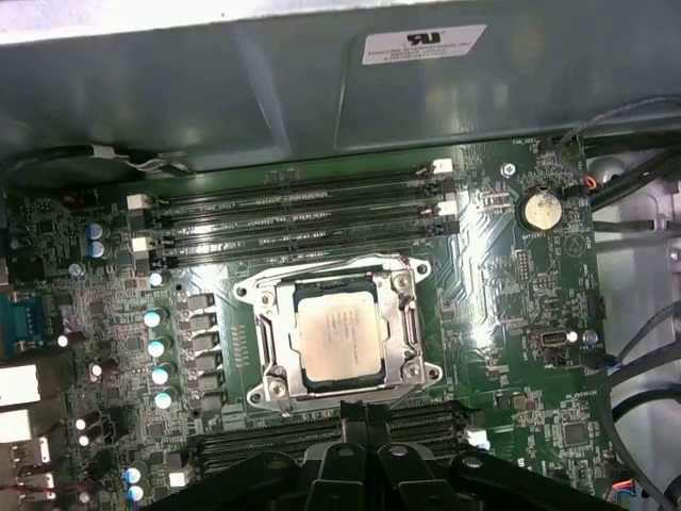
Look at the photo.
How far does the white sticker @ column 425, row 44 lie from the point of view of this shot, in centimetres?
11.1 centimetres
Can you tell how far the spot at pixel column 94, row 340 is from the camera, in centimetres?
21.9 centimetres
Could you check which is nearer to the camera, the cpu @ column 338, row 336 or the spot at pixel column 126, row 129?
the spot at pixel column 126, row 129
